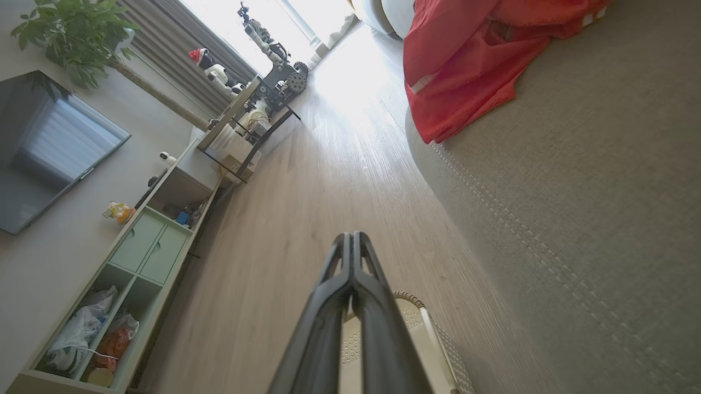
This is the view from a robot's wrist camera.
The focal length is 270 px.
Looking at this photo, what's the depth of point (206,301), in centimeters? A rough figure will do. 146 centimeters.
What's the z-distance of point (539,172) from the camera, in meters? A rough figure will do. 0.20 meters.
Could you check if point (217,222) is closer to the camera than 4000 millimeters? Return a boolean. True
